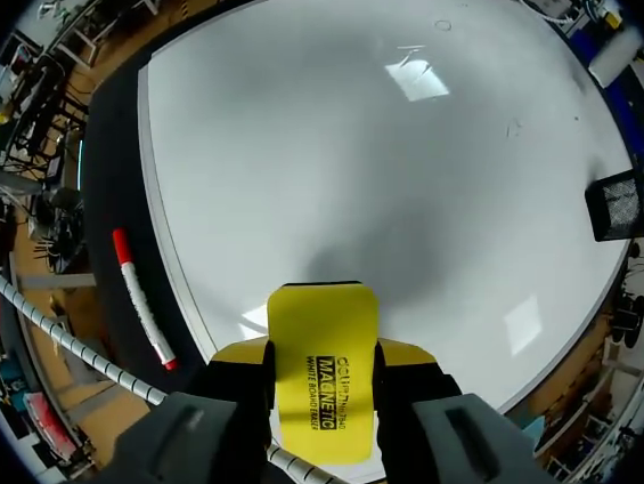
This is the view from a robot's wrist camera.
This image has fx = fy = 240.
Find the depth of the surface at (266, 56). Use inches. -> ~7.2 in
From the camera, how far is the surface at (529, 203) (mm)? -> ~164 mm
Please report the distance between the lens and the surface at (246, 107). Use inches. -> ~7.1 in
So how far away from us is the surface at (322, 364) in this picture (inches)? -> ~3.6 in
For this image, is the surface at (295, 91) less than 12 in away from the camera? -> yep
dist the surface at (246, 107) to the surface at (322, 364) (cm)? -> ~20.2 cm
